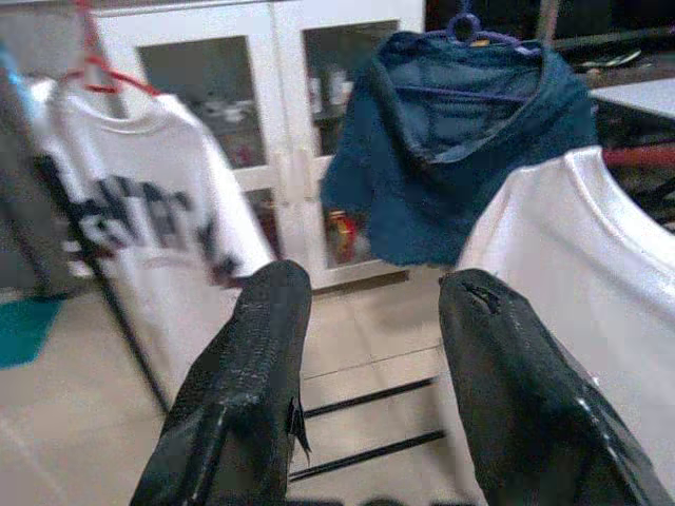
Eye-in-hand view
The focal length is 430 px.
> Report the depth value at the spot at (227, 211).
approximately 0.471 metres
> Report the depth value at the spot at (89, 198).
approximately 0.583 metres
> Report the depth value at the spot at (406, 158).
approximately 0.667 metres
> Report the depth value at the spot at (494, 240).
approximately 0.428 metres
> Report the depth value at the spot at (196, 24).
approximately 0.890 metres
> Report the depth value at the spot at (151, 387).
approximately 0.738 metres
